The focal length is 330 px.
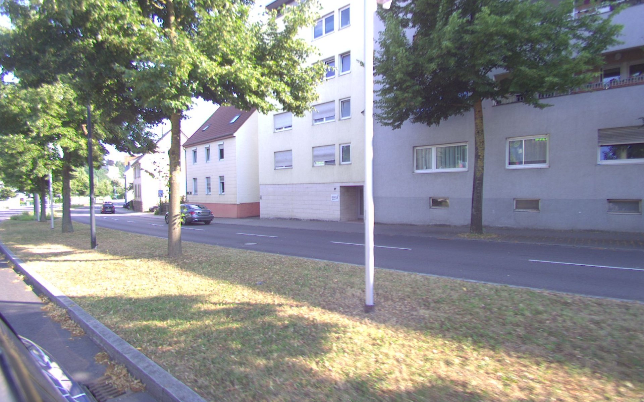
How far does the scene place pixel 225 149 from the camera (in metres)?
28.6

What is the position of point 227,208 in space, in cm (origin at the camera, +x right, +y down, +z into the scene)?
(-762, 69, 2847)

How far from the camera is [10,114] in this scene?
540 inches

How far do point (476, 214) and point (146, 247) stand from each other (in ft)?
44.5

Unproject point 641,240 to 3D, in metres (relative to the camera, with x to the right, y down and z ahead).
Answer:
(10.33, 1.25, 10.64)

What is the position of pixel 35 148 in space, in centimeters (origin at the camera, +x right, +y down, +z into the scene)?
(-1009, -178, 1199)

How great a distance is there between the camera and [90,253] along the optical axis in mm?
9463

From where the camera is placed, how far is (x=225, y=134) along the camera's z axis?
92.9 ft

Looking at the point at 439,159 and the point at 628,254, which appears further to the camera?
the point at 439,159

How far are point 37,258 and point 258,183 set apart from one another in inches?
814

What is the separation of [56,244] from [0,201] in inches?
3269

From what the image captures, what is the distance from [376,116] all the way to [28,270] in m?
7.88

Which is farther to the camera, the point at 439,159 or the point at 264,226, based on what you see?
the point at 264,226

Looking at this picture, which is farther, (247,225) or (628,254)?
(247,225)

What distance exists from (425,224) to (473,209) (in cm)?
386

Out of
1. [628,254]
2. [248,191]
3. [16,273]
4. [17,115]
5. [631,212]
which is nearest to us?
[16,273]

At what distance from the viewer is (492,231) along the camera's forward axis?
13948 mm

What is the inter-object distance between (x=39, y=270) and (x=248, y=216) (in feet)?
70.0

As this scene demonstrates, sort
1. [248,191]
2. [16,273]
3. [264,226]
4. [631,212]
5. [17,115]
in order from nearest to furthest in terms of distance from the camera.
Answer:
1. [16,273]
2. [631,212]
3. [17,115]
4. [264,226]
5. [248,191]

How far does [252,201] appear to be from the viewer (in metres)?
28.7

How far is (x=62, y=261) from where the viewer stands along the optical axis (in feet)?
26.8

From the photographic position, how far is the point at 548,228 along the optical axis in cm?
1359

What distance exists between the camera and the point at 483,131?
12895mm
